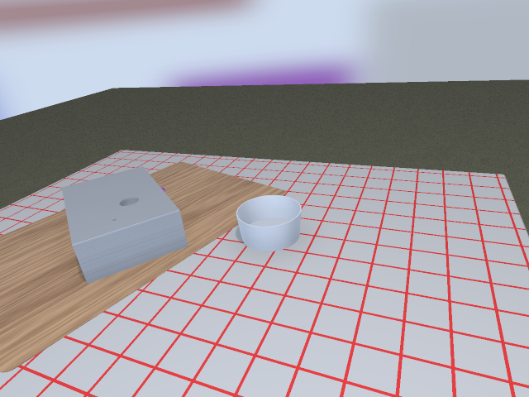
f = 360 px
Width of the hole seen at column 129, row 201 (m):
0.025
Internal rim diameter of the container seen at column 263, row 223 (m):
0.082
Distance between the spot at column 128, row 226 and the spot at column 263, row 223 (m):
0.178
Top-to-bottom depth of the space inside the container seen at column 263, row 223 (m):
0.034
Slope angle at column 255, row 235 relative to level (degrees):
85
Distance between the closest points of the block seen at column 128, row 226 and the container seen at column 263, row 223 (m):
0.069
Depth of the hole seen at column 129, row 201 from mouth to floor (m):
0.009
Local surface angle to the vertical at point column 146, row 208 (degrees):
90
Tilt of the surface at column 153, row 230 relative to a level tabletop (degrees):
90
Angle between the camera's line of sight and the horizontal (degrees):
27
